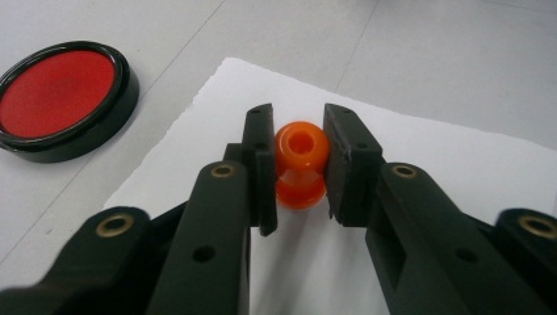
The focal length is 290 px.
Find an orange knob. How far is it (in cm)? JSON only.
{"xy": [300, 139], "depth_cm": 9.7}
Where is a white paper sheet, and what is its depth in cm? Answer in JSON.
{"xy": [494, 169], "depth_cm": 11.4}
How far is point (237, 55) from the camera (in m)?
0.16
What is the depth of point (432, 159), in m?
0.12
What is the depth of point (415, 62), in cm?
14.6
